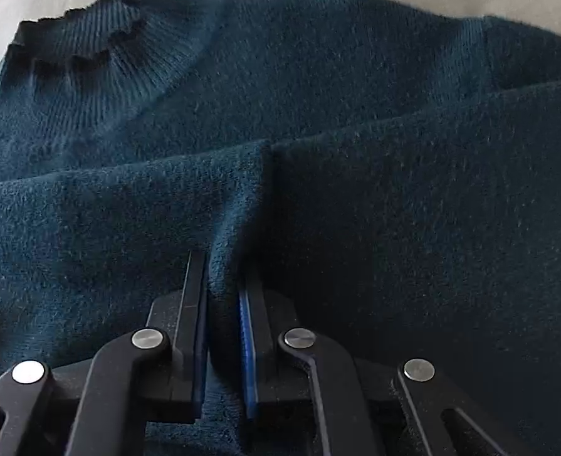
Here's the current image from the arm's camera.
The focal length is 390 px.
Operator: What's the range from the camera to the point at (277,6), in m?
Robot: 0.157 m
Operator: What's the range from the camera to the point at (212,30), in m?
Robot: 0.164 m
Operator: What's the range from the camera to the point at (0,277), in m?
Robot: 0.147 m
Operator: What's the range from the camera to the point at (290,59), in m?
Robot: 0.153 m
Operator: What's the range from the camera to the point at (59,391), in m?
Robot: 0.065 m
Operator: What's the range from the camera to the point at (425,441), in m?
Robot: 0.058 m
